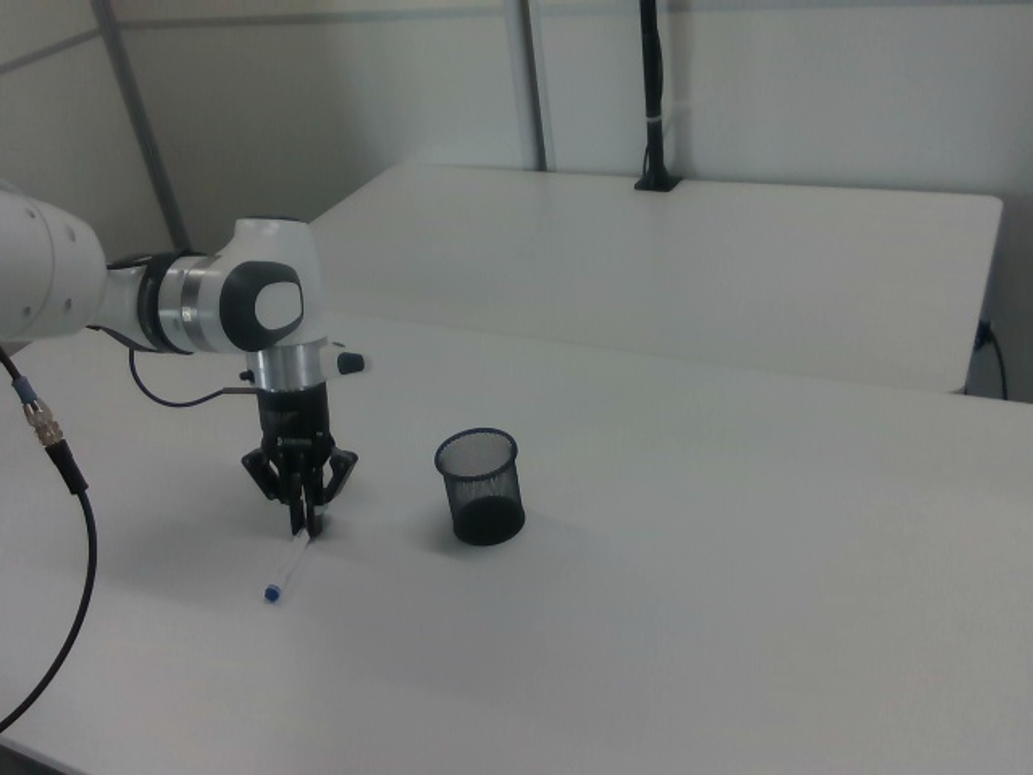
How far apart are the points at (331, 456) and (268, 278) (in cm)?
22.9
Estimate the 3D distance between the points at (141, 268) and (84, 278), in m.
0.23
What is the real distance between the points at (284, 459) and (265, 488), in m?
0.05
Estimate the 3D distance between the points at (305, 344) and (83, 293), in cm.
31.4
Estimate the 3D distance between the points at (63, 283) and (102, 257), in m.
0.05
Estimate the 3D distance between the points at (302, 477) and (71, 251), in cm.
42.2
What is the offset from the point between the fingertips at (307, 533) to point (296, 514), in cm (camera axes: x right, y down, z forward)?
-1.0, -2.4, -1.1
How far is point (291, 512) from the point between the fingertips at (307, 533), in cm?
3.4
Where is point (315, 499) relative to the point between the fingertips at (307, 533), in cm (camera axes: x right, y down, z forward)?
1.5, -4.2, -2.9
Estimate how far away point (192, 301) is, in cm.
92.8
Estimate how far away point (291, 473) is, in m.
1.10
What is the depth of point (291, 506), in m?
1.11
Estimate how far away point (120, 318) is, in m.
0.95
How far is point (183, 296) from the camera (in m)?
0.93
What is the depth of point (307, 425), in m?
1.06
